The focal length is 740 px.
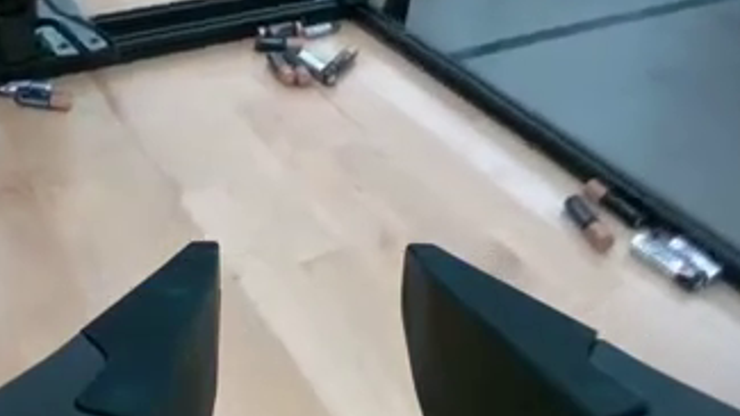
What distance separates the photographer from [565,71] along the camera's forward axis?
2692mm

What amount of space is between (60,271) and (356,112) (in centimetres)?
30.8

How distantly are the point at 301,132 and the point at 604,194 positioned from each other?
0.796 feet

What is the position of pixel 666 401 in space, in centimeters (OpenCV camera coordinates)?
(2.4, 1.6, 6.9)

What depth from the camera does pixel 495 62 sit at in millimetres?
2670

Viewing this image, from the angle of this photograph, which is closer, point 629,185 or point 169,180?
point 169,180

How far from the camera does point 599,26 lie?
3.034 m

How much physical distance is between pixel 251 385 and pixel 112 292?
0.111 metres

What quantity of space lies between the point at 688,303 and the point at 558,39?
2507 mm

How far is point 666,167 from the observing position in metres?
2.282

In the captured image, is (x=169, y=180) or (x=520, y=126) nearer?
(x=169, y=180)

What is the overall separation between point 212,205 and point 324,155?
113 mm

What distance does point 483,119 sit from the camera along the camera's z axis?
0.687 m

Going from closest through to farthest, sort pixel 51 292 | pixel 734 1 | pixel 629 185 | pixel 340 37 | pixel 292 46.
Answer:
pixel 51 292, pixel 629 185, pixel 292 46, pixel 340 37, pixel 734 1

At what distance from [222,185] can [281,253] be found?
85 millimetres

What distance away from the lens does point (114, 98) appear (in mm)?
627

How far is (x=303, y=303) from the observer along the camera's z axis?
478 millimetres

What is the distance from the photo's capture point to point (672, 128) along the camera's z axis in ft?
8.099

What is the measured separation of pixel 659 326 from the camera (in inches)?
20.32

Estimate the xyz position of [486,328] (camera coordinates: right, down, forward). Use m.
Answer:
(0.012, 0.012, 0.081)

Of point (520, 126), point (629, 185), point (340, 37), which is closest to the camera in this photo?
point (629, 185)

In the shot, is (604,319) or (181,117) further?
(181,117)

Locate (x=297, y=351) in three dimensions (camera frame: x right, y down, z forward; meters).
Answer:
(-0.045, 0.085, 0.448)
